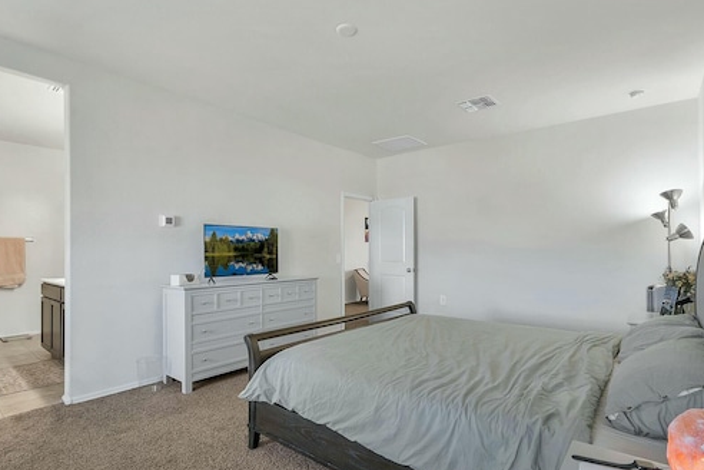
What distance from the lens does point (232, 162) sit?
14.1 ft

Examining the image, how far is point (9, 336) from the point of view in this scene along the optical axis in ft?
17.1

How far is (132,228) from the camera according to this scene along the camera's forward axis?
3.44m

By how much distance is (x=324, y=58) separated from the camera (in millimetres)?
3051

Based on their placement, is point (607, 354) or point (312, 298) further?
point (312, 298)

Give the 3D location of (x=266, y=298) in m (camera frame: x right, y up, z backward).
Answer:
(-0.89, -0.66, -3.99)

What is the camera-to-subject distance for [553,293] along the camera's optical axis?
15.1 ft

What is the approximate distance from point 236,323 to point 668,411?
3.23m

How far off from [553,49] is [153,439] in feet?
12.8

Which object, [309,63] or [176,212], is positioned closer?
[309,63]

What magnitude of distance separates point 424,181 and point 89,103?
4135 mm

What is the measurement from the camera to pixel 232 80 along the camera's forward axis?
11.4 ft

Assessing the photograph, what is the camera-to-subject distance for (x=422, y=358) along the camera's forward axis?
7.30ft

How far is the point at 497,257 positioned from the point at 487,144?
150 centimetres

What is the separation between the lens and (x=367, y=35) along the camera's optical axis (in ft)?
8.94

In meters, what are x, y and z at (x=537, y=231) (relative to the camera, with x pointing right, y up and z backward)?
(2.26, 0.04, -4.77)

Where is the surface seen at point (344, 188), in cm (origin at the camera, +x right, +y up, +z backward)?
(-12, 68, -571)

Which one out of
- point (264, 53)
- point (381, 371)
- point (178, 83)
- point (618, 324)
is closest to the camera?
point (381, 371)

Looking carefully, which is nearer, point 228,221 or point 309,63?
point 309,63

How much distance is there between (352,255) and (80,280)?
629 centimetres

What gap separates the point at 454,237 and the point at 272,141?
2.75 meters

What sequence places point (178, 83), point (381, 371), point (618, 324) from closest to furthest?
point (381, 371) < point (178, 83) < point (618, 324)

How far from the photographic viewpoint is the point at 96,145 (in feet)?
10.6
